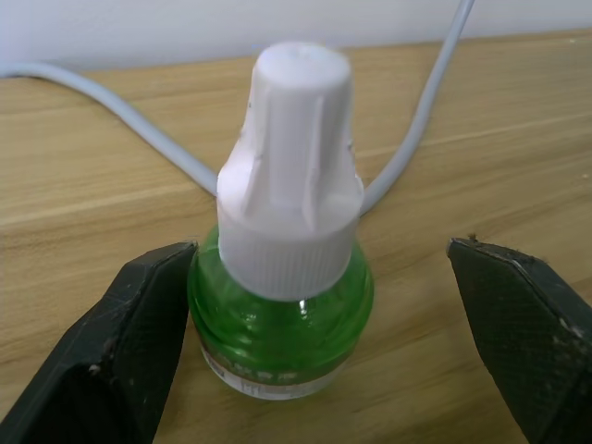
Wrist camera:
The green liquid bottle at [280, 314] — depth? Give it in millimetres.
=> About 76 millimetres from the camera.
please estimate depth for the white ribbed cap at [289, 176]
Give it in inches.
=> Estimated at 2.2 inches.
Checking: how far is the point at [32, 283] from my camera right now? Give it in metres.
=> That's 0.114 metres.
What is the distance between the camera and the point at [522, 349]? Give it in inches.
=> Estimated at 2.7 inches.
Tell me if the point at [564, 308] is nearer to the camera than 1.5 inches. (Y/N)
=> N
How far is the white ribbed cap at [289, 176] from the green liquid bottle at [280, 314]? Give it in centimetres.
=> I get 3.3 centimetres.
